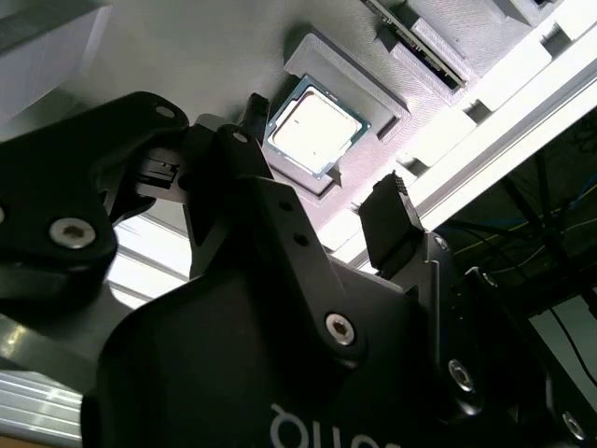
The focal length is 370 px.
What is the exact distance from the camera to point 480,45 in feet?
0.50

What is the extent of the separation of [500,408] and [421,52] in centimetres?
11.6

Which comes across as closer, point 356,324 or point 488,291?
point 356,324

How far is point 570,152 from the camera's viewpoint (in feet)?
3.67

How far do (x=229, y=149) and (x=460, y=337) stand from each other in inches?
3.02

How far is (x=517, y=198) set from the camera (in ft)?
3.25

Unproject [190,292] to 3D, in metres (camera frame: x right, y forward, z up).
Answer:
(-0.020, 0.070, -0.013)

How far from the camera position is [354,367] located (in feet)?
0.21

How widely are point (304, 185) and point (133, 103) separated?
102 millimetres

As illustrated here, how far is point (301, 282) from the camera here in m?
0.07

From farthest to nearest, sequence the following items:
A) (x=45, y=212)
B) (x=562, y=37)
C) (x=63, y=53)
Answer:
1. (x=562, y=37)
2. (x=63, y=53)
3. (x=45, y=212)

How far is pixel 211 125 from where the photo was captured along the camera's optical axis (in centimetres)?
11.7

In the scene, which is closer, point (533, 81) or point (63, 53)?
point (63, 53)

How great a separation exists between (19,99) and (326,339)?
123 mm

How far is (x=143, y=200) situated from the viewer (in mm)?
103

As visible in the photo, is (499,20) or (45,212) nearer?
(45,212)

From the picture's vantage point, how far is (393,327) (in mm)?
85

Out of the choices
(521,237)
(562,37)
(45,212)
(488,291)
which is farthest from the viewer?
(521,237)

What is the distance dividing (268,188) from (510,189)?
1120 millimetres

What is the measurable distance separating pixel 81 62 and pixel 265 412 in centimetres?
16.3

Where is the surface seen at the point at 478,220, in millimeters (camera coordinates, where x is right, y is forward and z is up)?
(622, 1255, 6)

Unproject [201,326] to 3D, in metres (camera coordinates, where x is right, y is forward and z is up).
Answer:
(-0.017, 0.064, -0.018)

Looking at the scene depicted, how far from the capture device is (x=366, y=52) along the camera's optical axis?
0.15m
